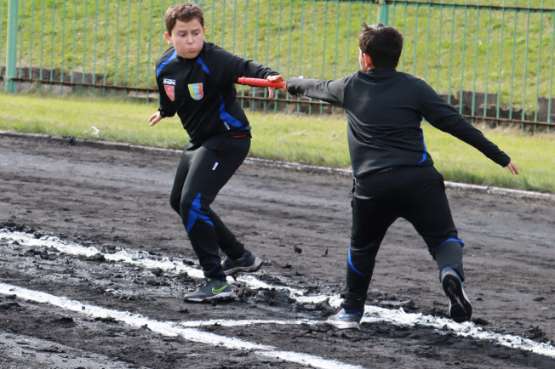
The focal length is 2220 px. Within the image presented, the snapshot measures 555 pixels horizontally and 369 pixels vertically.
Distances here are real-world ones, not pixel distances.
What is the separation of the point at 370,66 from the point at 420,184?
0.68m

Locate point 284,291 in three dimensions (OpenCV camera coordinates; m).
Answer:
(0.04, 0.62, 12.85)

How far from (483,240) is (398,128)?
18.0 ft

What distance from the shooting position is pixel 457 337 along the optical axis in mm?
11123

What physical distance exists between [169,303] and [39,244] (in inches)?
111

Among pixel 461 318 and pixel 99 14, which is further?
pixel 99 14

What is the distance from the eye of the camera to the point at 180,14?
12443 mm

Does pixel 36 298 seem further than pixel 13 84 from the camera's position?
No

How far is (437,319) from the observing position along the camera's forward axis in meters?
11.8

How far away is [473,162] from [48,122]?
5.96 meters

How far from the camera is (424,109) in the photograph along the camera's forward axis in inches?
437

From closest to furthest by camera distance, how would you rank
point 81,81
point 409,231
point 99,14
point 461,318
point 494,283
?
point 461,318, point 494,283, point 409,231, point 81,81, point 99,14

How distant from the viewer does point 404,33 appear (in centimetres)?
4007

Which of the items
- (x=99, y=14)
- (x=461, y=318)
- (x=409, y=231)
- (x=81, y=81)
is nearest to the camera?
(x=461, y=318)

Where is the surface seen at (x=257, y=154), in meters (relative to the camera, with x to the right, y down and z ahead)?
(-0.22, -0.33, 23.97)

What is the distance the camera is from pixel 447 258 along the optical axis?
11.1 m

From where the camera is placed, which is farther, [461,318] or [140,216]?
[140,216]

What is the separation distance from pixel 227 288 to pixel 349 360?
7.44 feet

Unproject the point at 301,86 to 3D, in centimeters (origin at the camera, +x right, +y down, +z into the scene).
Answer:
(13, -52, 1177)

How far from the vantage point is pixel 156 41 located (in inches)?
1655

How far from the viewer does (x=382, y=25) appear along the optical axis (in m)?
11.3

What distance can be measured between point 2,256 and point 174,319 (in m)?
2.78

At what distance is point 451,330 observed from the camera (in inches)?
448
